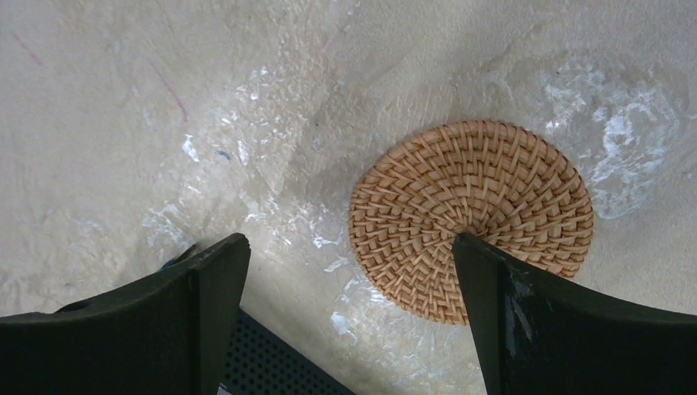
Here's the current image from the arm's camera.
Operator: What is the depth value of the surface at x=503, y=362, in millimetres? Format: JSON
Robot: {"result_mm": 103}
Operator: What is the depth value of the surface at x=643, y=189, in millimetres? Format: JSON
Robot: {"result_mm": 136}
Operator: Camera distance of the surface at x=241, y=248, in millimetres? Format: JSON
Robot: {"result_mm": 139}
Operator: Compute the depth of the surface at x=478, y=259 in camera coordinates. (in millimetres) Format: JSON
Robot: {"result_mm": 122}
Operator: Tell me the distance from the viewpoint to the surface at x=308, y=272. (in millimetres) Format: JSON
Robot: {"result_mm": 186}
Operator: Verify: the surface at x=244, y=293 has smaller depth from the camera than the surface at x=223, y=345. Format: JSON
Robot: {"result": false}
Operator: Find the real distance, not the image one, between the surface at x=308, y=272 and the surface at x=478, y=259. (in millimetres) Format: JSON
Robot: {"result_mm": 94}
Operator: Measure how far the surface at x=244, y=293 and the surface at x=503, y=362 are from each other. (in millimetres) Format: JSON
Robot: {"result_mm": 145}
